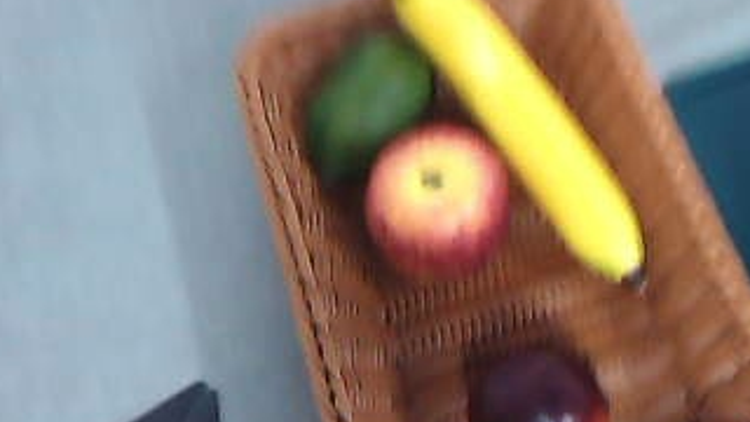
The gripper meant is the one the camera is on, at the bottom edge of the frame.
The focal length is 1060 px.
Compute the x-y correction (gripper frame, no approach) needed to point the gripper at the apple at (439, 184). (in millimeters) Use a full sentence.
The sideways and vertical offset from the gripper's axis to the apple at (439, 184) is 41 mm to the left and 112 mm down.
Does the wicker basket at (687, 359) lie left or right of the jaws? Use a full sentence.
To reach the wicker basket, the hand has to go right.
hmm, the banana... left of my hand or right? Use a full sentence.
Horizontally, the banana is offset from the gripper to the left.
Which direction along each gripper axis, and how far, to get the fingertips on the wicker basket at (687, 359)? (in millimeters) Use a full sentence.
In the end effector's own frame, reaching the wicker basket at (687, 359) takes a move of 75 mm to the right, 198 mm down and 333 mm forward.
